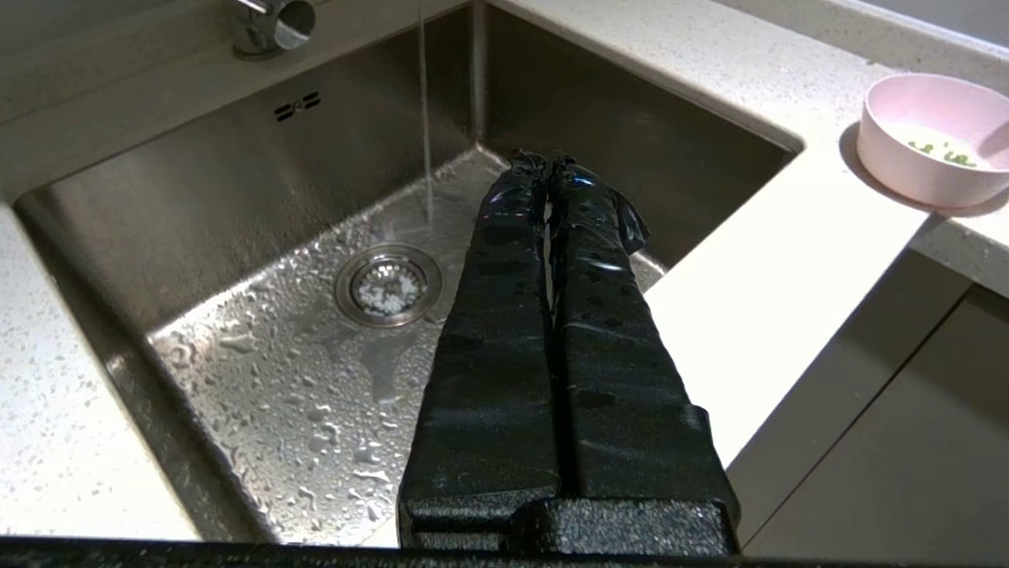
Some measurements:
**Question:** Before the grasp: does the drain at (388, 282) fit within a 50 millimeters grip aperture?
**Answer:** no

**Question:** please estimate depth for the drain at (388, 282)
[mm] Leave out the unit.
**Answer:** 683

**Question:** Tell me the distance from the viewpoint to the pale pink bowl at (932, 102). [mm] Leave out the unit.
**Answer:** 500

